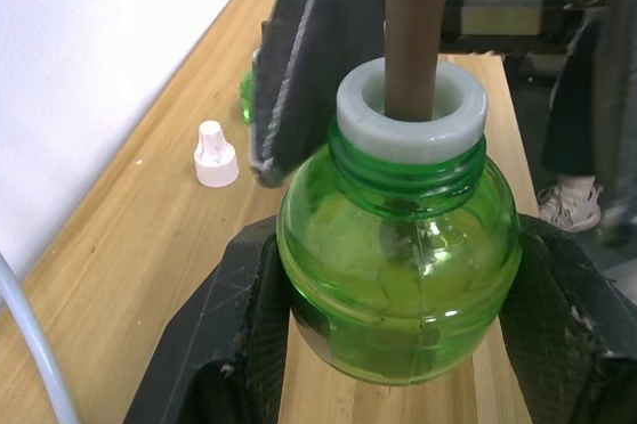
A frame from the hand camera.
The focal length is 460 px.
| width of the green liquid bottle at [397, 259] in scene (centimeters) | 4.1 |
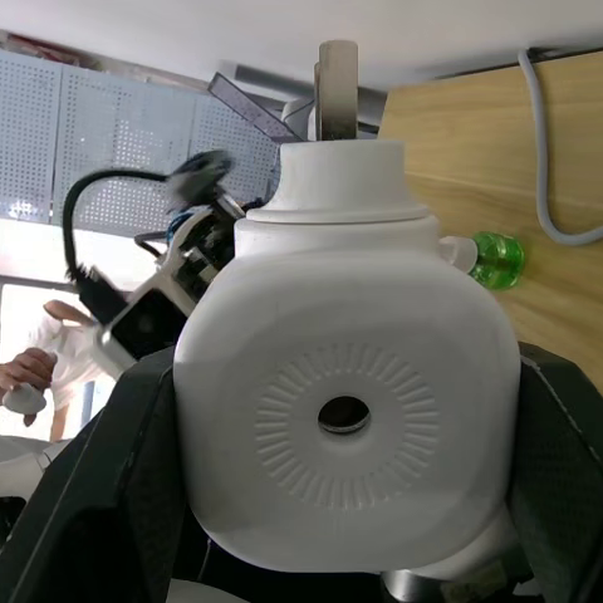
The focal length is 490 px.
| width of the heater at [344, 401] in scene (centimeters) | 5.4 |
